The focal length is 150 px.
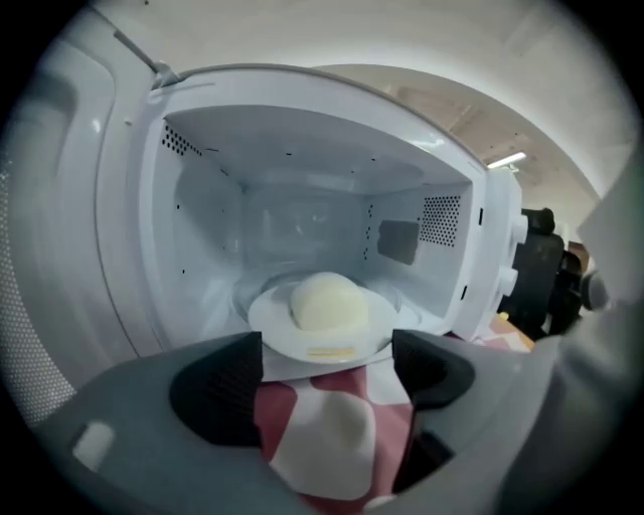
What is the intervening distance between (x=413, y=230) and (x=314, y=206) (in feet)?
0.690

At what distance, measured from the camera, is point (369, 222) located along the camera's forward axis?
0.350 meters

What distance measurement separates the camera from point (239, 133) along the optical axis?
91 millimetres

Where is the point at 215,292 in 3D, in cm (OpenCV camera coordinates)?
(-13.8, 4.5, 16.7)

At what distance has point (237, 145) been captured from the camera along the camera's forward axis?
110 mm

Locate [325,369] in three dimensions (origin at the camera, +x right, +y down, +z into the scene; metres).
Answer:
(0.001, 0.109, 0.127)

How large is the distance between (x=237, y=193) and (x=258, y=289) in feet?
0.608

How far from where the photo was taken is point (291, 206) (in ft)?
1.047

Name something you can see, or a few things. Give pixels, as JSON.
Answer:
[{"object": "open door", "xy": [61, 250]}, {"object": "pale bun", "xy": [328, 302]}, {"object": "dish", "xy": [377, 320]}]

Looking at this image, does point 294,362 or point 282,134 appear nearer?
point 282,134

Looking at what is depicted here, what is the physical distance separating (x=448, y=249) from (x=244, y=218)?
364 millimetres

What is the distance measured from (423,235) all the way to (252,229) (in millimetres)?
326

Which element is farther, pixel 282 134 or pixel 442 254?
pixel 442 254

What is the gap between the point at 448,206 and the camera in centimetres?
16.4

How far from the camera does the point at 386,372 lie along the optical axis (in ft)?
0.462

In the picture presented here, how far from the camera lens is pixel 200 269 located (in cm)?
13.3

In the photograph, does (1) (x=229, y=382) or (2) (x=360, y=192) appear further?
(2) (x=360, y=192)

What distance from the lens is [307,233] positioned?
1.140 ft
